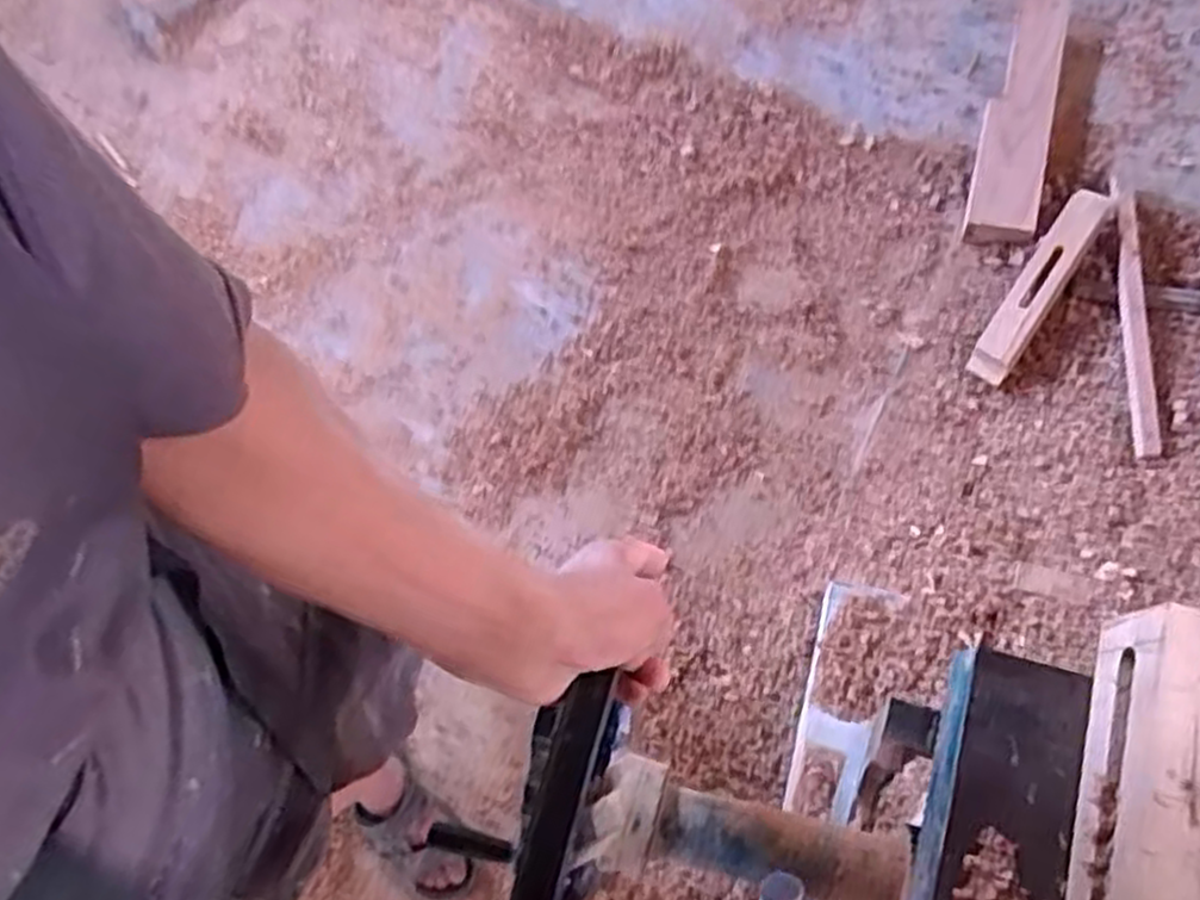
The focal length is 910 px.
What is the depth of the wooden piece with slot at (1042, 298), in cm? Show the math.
Edge pixels: (1099, 194), (979, 378)
Real span ≈ 34.3 cm
Span in pixels = √((1099 - 979)² + (378 - 194)²) = 220 px
Depth = focal length · real span / span in pixels = 910 · 34.3 / 220 = 141.9 cm
